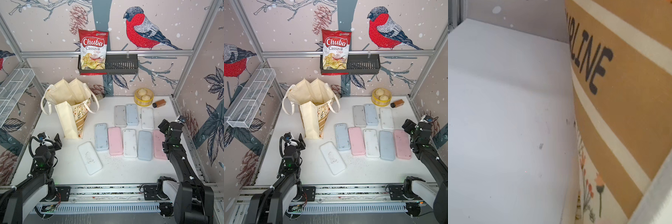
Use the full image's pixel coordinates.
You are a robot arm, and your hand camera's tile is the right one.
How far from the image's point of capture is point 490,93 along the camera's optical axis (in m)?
0.35

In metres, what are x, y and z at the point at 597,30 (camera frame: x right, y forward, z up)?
(0.024, 0.187, 0.051)

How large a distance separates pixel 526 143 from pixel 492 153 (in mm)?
40

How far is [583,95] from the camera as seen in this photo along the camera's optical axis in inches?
7.69

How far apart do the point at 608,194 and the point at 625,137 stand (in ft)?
0.11

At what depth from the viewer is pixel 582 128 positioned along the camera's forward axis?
19.7cm

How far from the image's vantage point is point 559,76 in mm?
425

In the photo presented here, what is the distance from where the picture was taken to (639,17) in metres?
0.14

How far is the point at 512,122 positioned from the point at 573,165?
0.09 meters

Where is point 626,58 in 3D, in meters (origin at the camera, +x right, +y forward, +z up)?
(0.034, 0.152, 0.027)

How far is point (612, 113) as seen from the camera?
16.0 cm

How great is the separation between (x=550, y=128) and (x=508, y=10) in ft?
1.04

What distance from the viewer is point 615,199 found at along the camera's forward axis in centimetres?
15.2

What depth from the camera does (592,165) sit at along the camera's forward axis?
0.18 m

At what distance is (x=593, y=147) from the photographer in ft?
0.58

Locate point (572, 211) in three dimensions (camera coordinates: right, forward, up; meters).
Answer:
(0.009, 0.250, -0.082)
